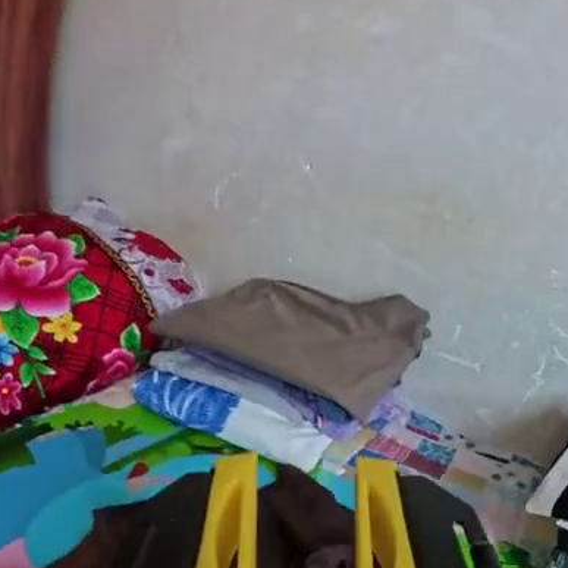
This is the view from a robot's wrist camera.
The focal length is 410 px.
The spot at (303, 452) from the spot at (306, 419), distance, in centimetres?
5.7 centimetres.
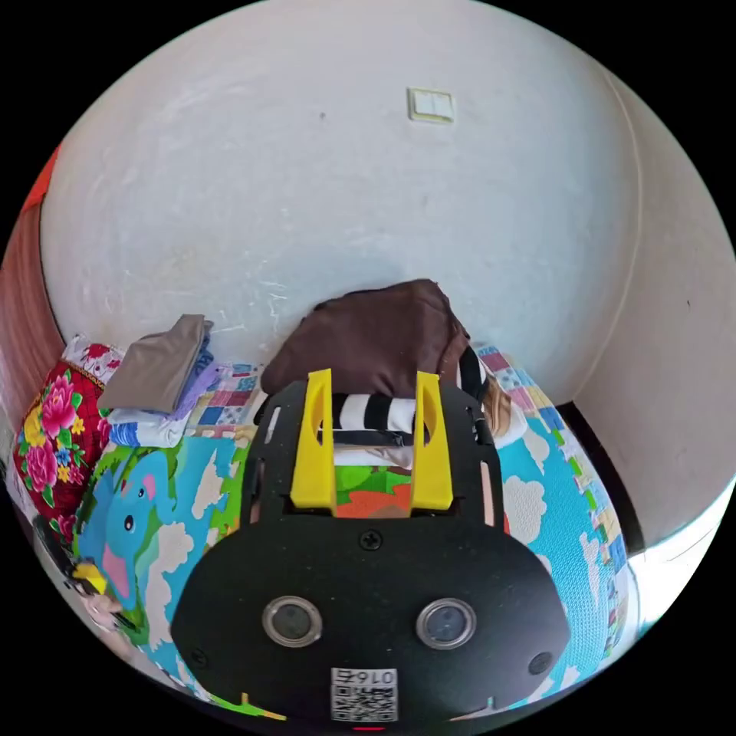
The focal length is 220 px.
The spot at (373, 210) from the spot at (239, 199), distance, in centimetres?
35.5 centimetres.
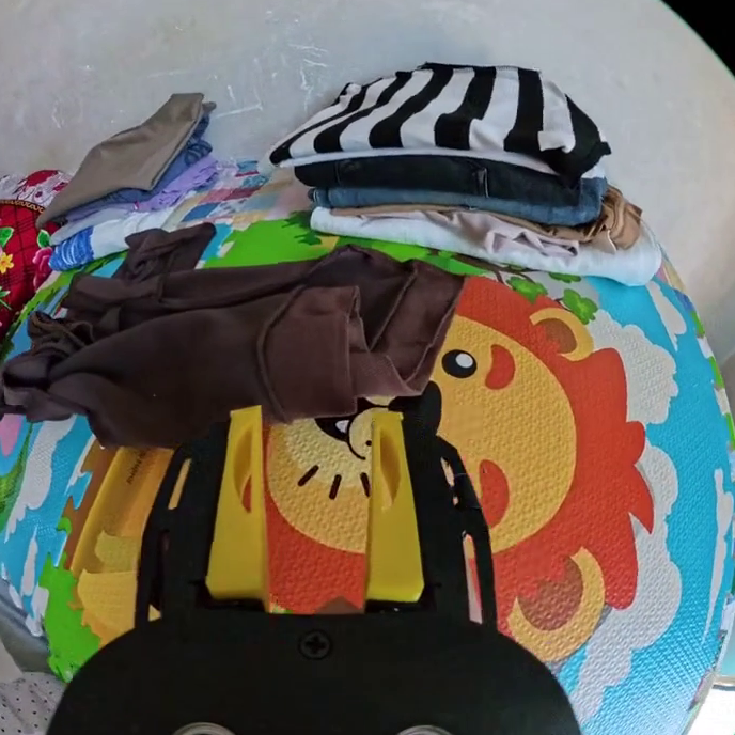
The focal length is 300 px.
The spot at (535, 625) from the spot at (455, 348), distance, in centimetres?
24.6 centimetres.
